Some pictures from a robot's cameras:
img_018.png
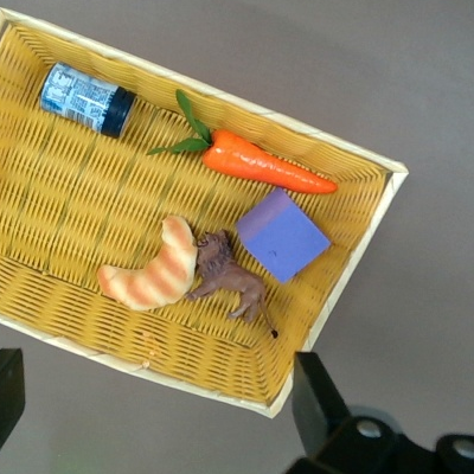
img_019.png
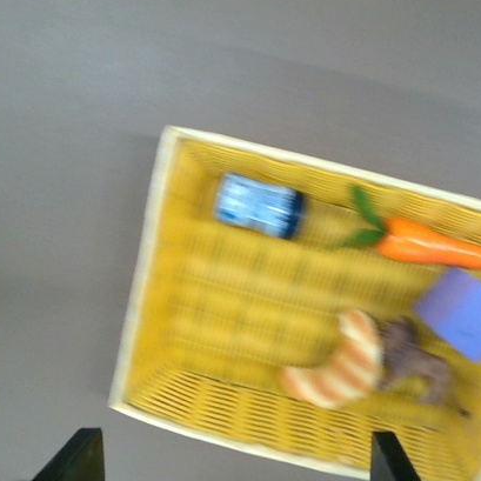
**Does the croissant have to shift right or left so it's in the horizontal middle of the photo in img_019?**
left

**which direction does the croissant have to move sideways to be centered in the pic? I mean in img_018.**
right

